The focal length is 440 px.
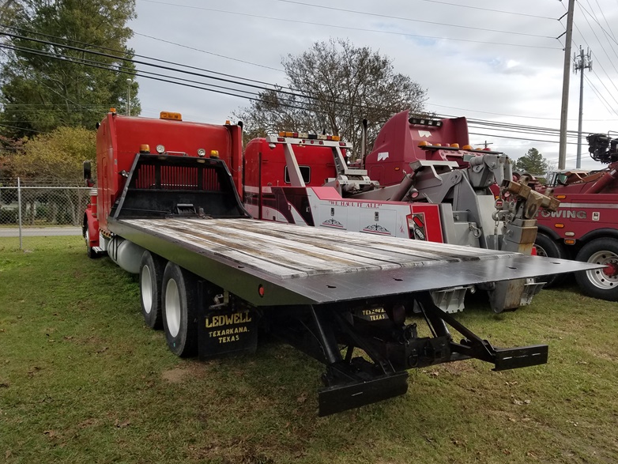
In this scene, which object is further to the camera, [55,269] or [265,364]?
[55,269]

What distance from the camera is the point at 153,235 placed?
4355 millimetres

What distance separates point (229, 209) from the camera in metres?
7.85

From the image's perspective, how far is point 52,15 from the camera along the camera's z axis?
30006mm

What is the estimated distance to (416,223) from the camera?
5.71 meters

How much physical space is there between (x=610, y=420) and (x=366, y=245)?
2.22m

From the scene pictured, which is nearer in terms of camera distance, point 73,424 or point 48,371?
point 73,424

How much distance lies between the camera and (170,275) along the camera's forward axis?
14.4 feet

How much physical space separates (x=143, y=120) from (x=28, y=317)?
3572 millimetres

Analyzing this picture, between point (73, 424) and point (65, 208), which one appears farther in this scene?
point (65, 208)

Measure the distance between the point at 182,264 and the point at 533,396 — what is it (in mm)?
3062

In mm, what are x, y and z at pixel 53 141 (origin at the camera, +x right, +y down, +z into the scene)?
(-14983, -5331, 26053)

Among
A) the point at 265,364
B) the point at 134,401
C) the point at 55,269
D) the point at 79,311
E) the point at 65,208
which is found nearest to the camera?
the point at 134,401

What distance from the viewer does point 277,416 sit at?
3272 millimetres

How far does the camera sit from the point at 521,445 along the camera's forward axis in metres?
2.91

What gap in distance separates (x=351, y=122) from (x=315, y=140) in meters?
14.4

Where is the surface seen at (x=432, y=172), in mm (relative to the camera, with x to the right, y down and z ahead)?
(1923, -922, 6863)

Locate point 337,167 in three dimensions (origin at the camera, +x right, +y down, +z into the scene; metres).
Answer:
(0.59, -1.35, 9.24)

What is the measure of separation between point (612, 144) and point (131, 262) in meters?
11.2

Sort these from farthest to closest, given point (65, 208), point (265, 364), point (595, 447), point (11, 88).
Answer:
1. point (11, 88)
2. point (65, 208)
3. point (265, 364)
4. point (595, 447)

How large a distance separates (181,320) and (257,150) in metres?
5.64

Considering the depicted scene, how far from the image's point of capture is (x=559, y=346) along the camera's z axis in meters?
4.80

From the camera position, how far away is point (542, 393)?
12.1ft
